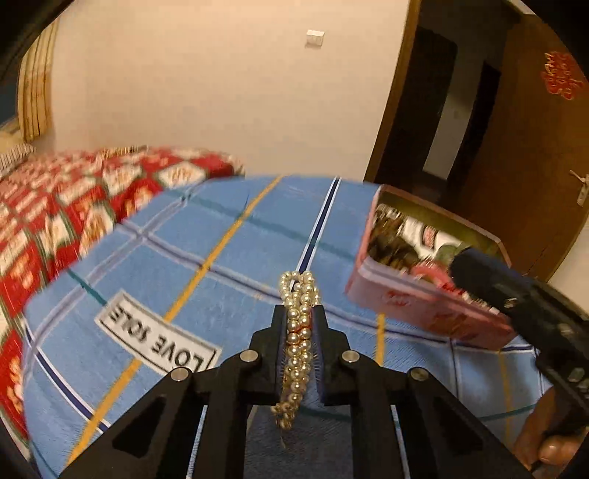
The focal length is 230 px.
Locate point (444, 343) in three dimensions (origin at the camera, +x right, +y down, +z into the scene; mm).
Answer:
(136, 83, 166)

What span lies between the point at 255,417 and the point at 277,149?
133.1 cm

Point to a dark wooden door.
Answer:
(534, 147)

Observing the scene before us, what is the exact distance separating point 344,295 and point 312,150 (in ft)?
3.927

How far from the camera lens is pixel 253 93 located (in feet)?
3.305

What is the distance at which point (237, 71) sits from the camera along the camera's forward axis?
91.9cm

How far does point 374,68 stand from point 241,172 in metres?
0.984

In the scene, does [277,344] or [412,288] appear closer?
[277,344]

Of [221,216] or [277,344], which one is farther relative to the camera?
[221,216]

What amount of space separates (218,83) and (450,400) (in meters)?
1.463

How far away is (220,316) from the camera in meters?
0.159

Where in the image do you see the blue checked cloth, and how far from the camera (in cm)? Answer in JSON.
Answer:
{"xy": [184, 258], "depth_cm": 18.7}

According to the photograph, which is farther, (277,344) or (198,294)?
(198,294)

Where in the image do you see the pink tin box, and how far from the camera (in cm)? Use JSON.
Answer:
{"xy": [412, 298], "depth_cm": 16.3}

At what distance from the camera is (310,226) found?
0.832 ft

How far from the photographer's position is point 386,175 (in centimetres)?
239.0

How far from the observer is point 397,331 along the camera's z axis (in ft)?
0.569

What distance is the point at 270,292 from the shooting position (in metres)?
0.184

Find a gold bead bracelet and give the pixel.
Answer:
(299, 331)

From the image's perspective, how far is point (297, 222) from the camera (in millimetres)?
253

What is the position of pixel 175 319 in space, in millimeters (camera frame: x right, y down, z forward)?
(-91, 49, 147)
